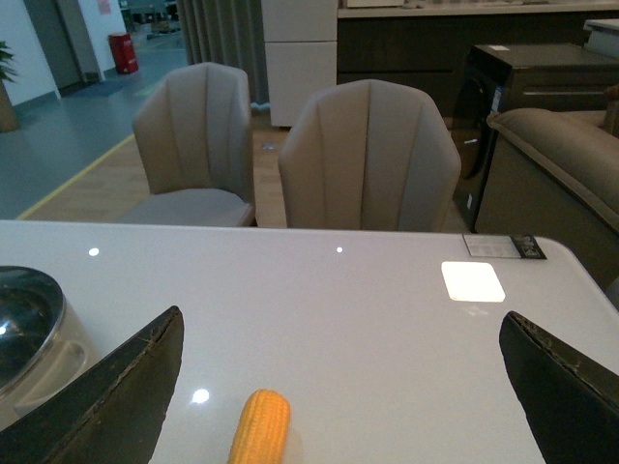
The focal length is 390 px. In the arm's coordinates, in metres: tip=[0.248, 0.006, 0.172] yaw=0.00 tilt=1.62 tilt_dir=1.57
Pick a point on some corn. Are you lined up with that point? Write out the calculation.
Corn: at (259, 428)
Going straight down, the gripper lands: below the image
Gap right in the image: about -0.067 m
Gap up in the image: about 0.169 m
Image right, in the arm's axes = (cos(yaw), sin(yaw)) = (cos(0.00), sin(0.00)) = (1.000, 0.000)
Image up, in the arm's axes = (-sin(yaw), cos(yaw)) = (0.000, 1.000)
Move = gap right * image right + gap up * image up = -0.067 * (1.000, 0.000) + 0.169 * (0.000, 1.000) = (-0.067, 0.169) m
New position = tip + move = (0.248, 0.006) + (-0.067, 0.169) = (0.181, 0.175) m
Length of the move = sqrt((-0.067)^2 + 0.169^2) = 0.182 m
Lined up (within 0.02 m)? 0.182 >= 0.02, so no
